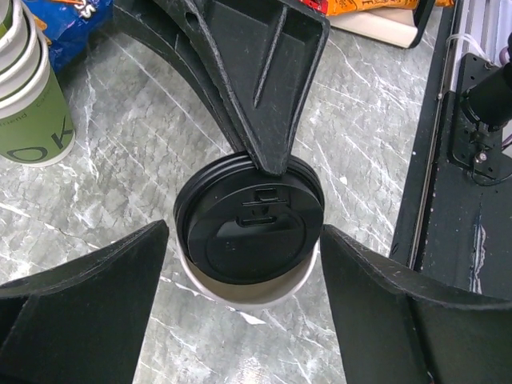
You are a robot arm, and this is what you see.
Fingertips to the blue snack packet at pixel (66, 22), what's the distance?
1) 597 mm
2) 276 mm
2
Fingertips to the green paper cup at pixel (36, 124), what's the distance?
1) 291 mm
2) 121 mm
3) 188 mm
3
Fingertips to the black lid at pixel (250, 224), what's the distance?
9 mm
